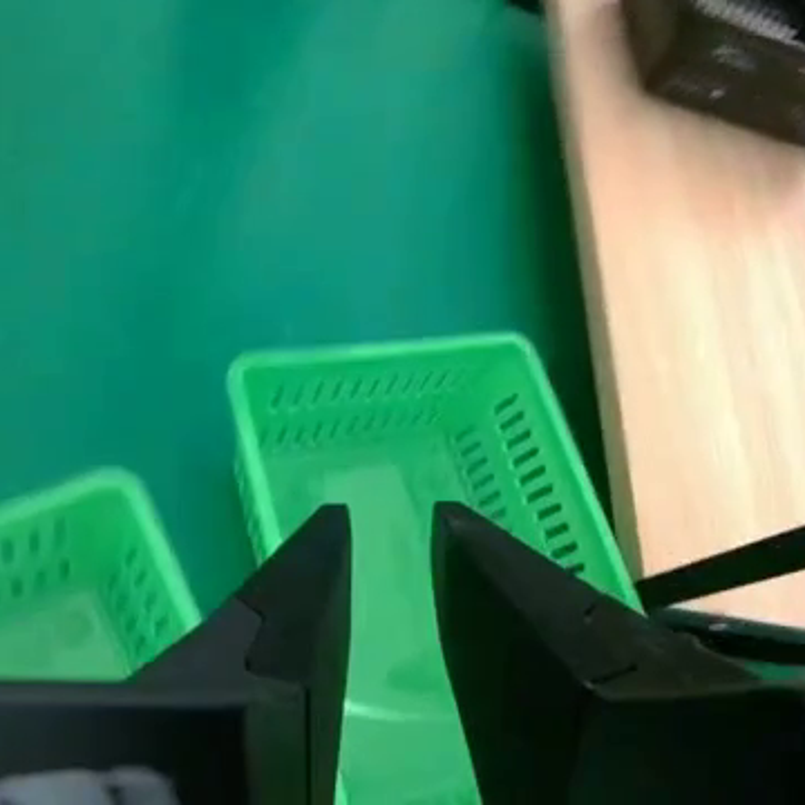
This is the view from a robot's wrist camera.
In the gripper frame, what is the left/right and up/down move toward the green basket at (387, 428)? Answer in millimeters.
Right 15 mm; down 49 mm
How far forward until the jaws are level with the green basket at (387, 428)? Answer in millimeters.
~163 mm
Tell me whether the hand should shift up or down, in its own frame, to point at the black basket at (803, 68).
Up
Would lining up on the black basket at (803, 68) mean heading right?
Yes
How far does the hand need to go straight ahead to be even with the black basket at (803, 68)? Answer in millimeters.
~291 mm
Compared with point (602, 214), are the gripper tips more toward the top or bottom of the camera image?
Bottom
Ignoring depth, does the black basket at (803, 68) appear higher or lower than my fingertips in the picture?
Higher
